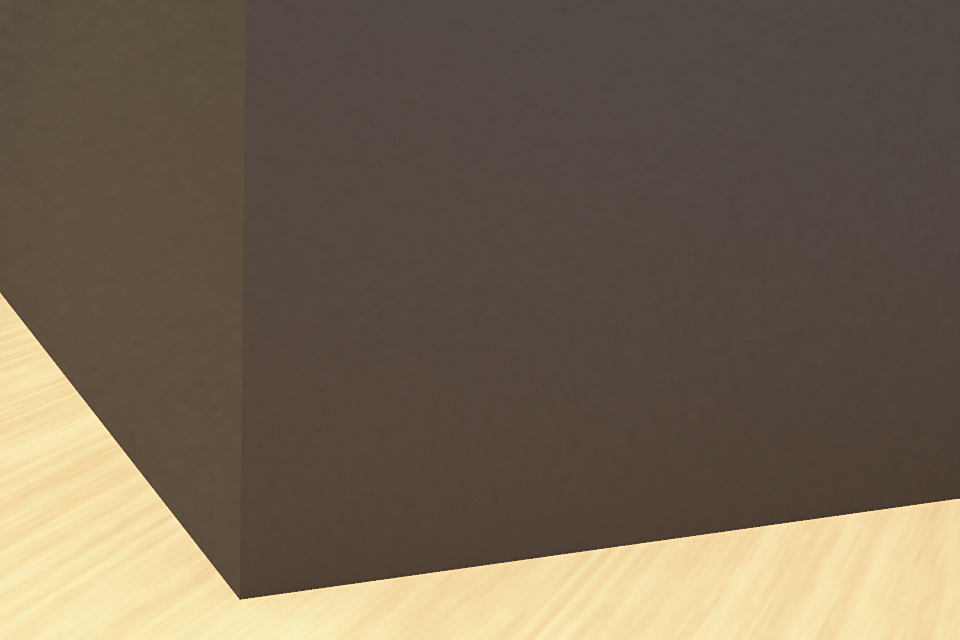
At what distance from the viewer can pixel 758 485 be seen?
279 millimetres

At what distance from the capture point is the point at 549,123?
0.246 m

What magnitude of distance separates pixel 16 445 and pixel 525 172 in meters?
0.116

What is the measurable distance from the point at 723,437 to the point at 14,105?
0.192m

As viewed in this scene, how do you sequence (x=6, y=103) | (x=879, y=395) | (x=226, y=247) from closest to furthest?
(x=226, y=247) < (x=879, y=395) < (x=6, y=103)

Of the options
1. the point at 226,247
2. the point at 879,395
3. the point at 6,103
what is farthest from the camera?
the point at 6,103

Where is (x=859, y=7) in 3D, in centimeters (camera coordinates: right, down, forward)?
(5.9, -4.9, 26.4)

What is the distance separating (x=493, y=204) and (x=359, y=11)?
0.115 feet

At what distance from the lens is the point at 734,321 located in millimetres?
269

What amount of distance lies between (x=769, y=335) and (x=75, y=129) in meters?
0.140

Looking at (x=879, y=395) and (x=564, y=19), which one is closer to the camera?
(x=564, y=19)

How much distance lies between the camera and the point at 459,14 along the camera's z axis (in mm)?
236

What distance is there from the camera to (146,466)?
11.37 inches

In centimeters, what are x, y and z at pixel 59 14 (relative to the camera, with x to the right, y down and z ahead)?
(-8.2, -6.0, 32.9)

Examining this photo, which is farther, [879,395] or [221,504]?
[879,395]

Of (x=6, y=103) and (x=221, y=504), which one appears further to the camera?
(x=6, y=103)

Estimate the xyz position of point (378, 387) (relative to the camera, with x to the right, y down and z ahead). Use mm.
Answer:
(-15, 10, 244)

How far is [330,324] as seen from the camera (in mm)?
239

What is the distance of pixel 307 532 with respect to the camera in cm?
24.5

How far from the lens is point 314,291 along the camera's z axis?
23.6cm

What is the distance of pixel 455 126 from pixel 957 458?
116mm

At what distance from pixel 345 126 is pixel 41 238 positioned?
0.490 feet

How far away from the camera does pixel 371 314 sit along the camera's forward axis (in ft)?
0.790
